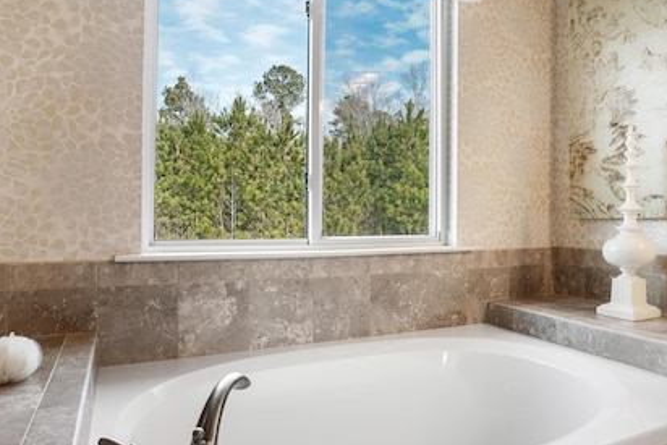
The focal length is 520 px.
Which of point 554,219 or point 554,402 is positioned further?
point 554,219

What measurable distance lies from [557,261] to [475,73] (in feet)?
3.46

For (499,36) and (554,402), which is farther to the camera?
(499,36)

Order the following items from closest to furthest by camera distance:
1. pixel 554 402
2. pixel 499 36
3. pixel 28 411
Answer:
1. pixel 28 411
2. pixel 554 402
3. pixel 499 36

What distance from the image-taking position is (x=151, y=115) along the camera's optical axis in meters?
1.96

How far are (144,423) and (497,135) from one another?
1931 millimetres

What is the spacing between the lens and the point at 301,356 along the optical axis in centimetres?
190

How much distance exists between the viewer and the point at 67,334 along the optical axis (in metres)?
1.79

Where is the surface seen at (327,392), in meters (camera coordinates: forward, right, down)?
(1.85, -0.01, 0.60)

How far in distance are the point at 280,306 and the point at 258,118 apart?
2.49ft

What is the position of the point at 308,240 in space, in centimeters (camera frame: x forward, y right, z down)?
(220, -10, 7)

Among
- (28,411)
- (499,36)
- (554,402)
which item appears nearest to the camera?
(28,411)

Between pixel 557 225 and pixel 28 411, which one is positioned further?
pixel 557 225

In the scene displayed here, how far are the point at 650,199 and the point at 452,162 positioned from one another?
872 mm

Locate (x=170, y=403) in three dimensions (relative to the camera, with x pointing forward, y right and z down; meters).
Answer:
(1.59, -0.47, 0.53)

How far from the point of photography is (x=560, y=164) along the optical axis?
2.59 m

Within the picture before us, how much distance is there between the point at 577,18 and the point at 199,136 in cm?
190

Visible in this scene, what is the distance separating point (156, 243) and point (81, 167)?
360mm

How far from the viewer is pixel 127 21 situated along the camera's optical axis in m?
1.85

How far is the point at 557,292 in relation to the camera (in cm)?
260

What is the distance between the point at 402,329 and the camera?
2265 mm

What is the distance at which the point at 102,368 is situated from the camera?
5.99 feet

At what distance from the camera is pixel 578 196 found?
97.1 inches
